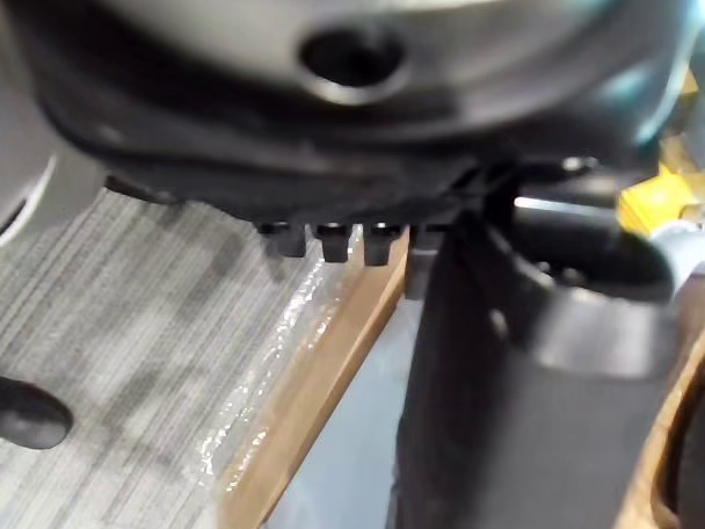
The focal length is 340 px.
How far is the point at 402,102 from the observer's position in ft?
0.145

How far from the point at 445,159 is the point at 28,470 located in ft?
2.554

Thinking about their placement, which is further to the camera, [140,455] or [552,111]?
[140,455]

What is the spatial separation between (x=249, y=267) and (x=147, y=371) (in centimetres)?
23.1

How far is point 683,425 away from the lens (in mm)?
187

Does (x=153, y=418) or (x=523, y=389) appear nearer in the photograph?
(x=523, y=389)

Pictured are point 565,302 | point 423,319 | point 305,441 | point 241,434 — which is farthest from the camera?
point 241,434

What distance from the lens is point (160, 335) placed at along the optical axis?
0.570 m

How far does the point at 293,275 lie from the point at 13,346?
16.21 inches

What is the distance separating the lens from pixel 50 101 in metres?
0.051

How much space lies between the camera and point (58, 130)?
54 mm

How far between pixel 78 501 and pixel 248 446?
276 mm

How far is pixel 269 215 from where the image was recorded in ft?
0.233

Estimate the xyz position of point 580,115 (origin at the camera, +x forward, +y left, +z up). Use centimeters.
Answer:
(4.3, -2.8, 1.8)

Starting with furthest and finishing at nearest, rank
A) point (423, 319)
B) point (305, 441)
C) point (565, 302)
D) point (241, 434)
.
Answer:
point (241, 434) > point (305, 441) > point (423, 319) > point (565, 302)

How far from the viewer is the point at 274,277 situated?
61.3cm

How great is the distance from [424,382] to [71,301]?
2.081 ft

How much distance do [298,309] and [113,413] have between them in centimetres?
33.1

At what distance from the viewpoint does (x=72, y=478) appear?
553mm

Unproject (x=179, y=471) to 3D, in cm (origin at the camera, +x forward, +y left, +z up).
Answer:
(60.6, 30.2, -36.2)

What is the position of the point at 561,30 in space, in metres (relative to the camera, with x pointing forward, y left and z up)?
(0.038, -0.023, 0.026)

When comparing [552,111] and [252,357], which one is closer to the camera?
[552,111]

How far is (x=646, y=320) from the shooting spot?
0.037 metres
